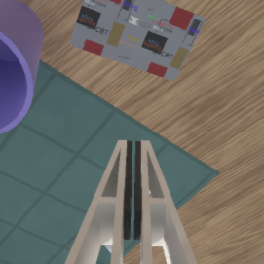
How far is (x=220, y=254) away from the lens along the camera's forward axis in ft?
1.258

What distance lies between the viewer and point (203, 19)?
8.85 inches

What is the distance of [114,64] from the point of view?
0.798ft

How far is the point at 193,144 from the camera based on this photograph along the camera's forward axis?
0.955 feet

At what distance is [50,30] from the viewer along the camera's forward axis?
226 millimetres

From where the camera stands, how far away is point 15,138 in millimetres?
279
